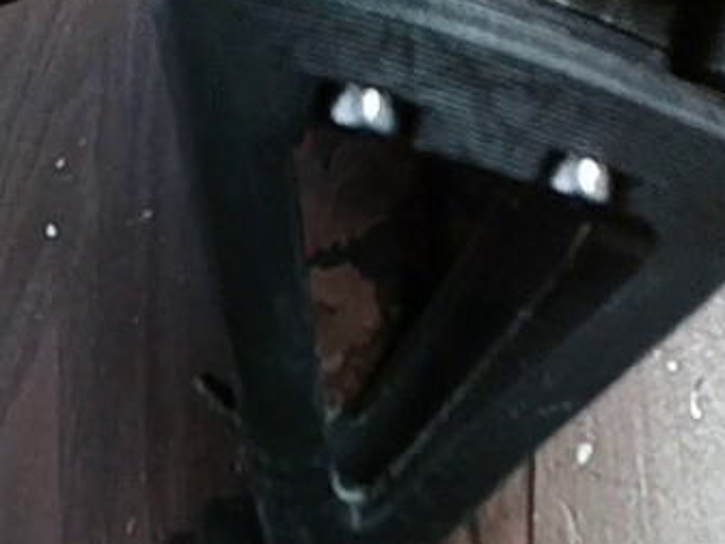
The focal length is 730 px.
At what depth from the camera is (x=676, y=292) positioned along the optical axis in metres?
0.07

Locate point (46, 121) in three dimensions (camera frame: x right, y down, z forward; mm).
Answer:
(-87, -44, 187)

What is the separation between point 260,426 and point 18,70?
174 mm

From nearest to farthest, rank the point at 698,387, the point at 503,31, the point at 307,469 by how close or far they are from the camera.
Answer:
the point at 503,31
the point at 307,469
the point at 698,387

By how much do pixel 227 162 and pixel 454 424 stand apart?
4.0 cm

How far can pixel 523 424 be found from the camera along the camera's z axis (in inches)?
3.18

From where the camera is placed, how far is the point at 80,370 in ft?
0.48

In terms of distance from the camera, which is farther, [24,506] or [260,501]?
[24,506]

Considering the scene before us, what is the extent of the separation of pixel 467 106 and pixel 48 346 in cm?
12.4

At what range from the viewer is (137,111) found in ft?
0.60

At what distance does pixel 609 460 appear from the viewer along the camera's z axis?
12.3 cm

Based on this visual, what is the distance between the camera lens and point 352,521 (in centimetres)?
8.5

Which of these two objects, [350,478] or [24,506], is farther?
[24,506]

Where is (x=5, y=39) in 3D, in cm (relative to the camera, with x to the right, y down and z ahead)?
(-11.4, -8.0, 21.1)

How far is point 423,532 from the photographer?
0.09 m

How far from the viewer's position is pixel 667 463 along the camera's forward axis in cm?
12.2

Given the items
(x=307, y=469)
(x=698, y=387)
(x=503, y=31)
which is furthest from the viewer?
(x=698, y=387)

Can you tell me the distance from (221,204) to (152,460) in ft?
0.28

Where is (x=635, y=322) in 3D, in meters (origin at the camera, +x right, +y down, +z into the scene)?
(0.029, 0.005, 0.074)

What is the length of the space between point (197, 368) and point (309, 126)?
3.59 inches

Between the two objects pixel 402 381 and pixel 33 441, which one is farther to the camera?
pixel 33 441

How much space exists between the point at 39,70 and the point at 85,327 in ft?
0.31

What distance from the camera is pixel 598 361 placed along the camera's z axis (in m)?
0.08
